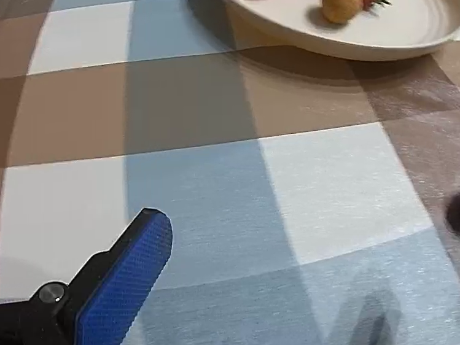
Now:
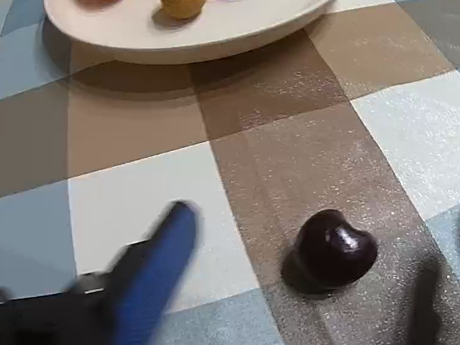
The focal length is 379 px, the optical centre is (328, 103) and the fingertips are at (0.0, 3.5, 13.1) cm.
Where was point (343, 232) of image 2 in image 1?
out of view
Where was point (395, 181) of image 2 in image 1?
out of view
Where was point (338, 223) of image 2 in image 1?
out of view
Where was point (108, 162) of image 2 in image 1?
[295, 129]
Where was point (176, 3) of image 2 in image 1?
[342, 9]
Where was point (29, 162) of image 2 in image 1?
[208, 120]
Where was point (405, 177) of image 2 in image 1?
out of view
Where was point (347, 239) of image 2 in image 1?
out of view
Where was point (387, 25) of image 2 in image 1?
out of view
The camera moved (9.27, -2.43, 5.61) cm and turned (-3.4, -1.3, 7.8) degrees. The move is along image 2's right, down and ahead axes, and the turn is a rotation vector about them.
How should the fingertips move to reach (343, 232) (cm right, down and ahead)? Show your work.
Match in image 1: out of view, so can't triangulate
Estimated depth: about 12.6 cm
Right of the camera: about 0.5 cm
Down from the camera: about 4.5 cm
From the fingertips = (right, down, depth) - fingertips = (0.5, 4.5, 12.6) - (0.0, 3.5, 13.1) = (0.5, 1.0, -0.5) cm
Is that point where the fingertips would close? yes
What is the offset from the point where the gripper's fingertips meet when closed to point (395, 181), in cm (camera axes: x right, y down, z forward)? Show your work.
Match in image 1: out of view, so can't triangulate
Estimated depth: about 16.9 cm
Right of the camera: about 3.1 cm
Down from the camera: about 3.6 cm
From the fingertips = (right, down, depth) - fingertips = (3.1, 3.6, 16.9) - (0.0, 3.5, 13.1) = (3.1, 0.1, 3.8) cm
Is that point where the fingertips would close? no
